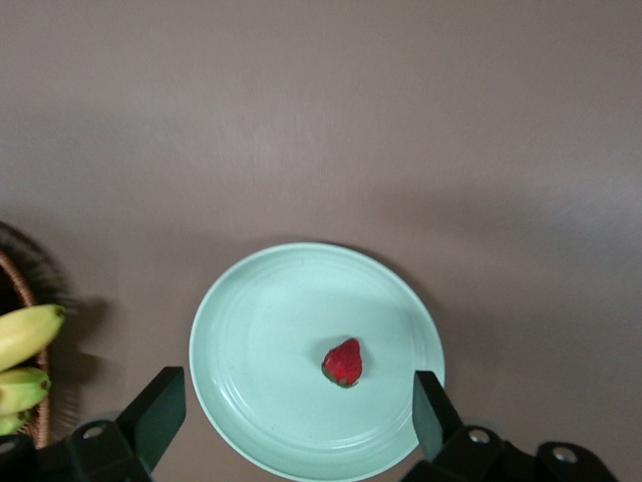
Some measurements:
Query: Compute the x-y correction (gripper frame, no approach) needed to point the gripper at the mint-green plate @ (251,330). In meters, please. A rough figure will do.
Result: 0.05 to the left; 0.02 down
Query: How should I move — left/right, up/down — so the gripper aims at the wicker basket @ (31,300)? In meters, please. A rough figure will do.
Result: 0.23 to the left; 0.00 up
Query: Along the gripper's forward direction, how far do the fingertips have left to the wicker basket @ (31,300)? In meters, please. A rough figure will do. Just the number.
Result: 0.15
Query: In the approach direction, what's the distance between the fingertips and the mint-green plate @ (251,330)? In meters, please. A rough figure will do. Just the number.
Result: 0.16
